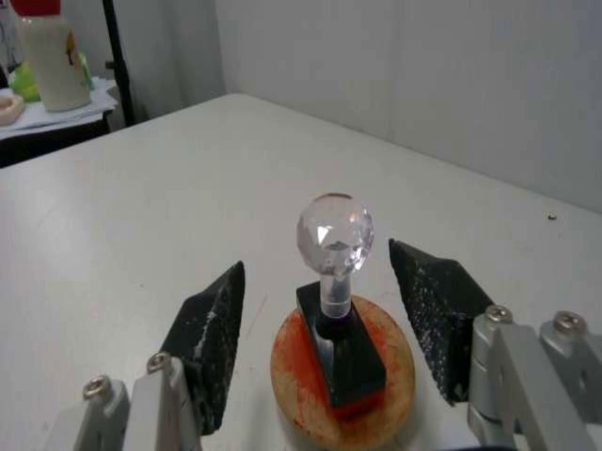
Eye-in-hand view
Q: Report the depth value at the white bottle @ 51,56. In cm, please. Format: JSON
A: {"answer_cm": 64.6}
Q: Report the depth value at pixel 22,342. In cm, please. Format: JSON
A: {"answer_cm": 19.1}
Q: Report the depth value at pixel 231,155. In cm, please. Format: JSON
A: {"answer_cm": 36.4}
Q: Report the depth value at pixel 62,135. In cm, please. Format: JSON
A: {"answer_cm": 62.7}
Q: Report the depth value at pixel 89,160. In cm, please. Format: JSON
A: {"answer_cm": 37.6}
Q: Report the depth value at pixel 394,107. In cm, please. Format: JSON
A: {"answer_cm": 34.6}
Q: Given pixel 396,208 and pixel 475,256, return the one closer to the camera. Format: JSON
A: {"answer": "pixel 475,256"}
